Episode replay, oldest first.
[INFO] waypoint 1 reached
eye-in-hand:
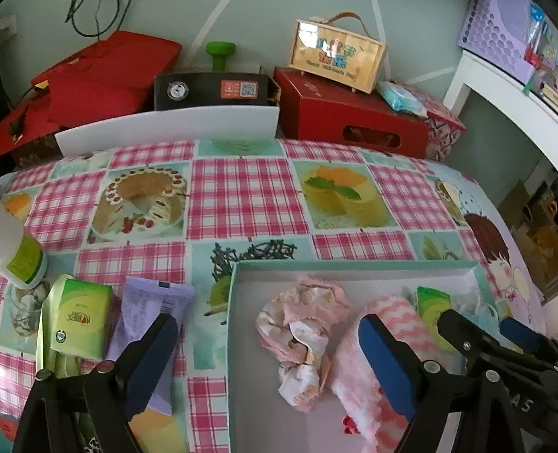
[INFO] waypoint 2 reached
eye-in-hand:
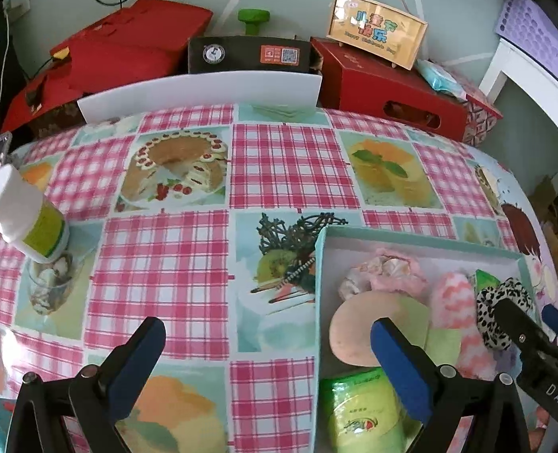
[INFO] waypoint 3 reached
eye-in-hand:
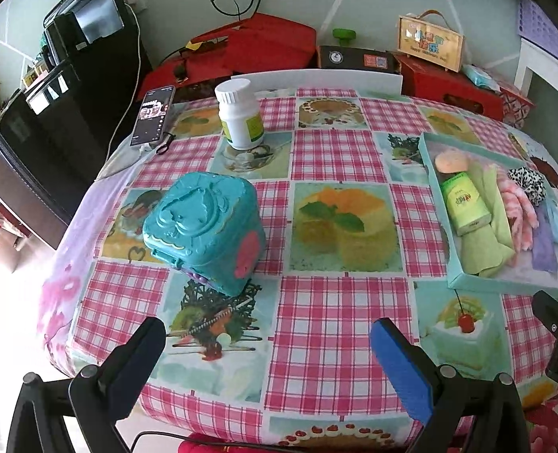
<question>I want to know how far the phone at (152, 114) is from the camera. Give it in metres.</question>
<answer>approx. 0.422m</answer>
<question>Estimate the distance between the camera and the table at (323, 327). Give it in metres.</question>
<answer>approx. 0.190m</answer>
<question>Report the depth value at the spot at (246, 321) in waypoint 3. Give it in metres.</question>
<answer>approx. 0.201m</answer>
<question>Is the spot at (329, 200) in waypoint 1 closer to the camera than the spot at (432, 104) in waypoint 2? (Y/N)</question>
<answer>Y</answer>
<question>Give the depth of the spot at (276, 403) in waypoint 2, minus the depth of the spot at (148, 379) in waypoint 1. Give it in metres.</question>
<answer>0.064m</answer>
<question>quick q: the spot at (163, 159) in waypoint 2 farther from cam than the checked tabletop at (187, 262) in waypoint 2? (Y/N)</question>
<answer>Y</answer>
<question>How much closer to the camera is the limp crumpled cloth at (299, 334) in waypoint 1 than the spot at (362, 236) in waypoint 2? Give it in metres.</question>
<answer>0.028m</answer>
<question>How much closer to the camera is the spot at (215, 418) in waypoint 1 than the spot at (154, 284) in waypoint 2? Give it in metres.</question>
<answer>0.039m</answer>
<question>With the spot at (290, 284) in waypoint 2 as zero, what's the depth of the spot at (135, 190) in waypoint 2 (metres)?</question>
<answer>approx. 0.033m</answer>
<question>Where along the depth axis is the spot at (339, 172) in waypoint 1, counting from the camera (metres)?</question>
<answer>approx. 0.318m</answer>
